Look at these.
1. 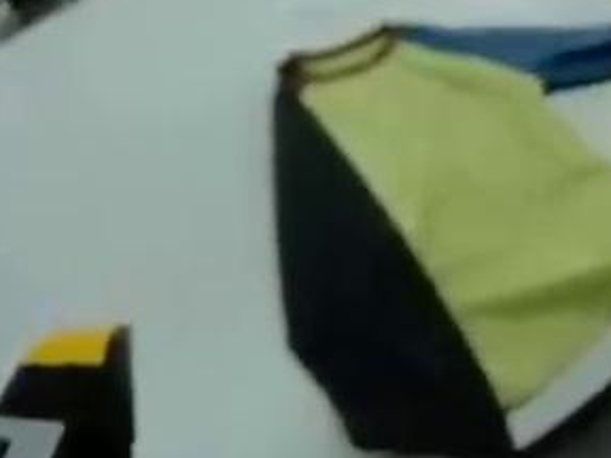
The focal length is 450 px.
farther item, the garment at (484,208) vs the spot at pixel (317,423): The garment at (484,208).
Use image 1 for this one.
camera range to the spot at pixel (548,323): 10.5 inches.
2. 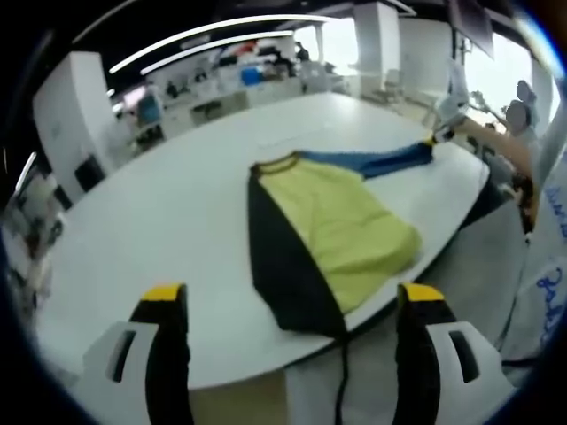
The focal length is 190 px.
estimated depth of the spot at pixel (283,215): 13.6 inches.
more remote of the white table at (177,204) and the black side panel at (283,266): The white table.
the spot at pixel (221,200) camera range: 17.7 inches.
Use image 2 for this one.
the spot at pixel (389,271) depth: 10.4 inches.
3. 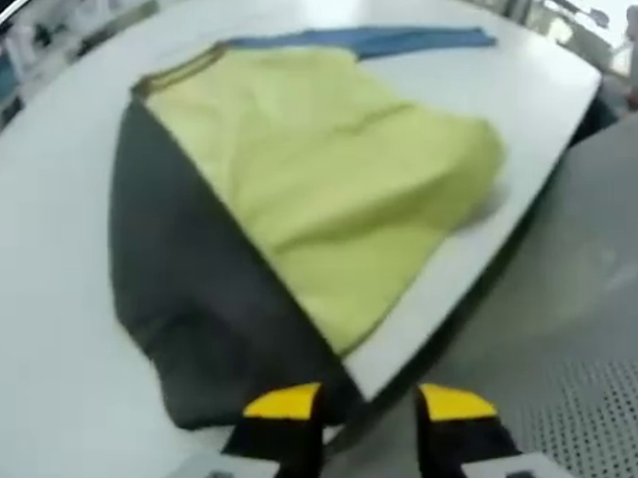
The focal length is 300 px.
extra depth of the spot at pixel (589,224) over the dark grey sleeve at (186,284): 1.0 inches.
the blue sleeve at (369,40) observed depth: 13.7 inches.
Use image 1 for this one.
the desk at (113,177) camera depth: 18.7 inches.
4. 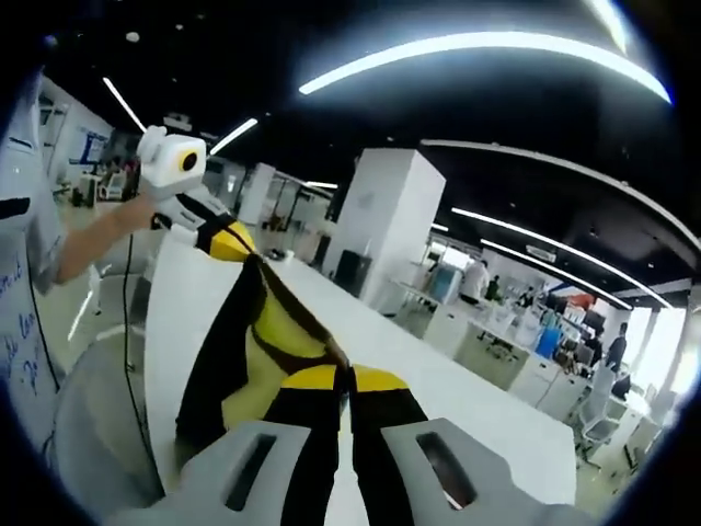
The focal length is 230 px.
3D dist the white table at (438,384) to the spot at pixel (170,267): 49.6 inches.
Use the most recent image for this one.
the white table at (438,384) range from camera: 29.5 inches.
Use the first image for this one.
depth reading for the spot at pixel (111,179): 18.6 inches.
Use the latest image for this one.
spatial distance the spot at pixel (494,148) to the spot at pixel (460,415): 107.4 inches.
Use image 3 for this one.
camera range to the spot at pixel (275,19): 17.4 inches.
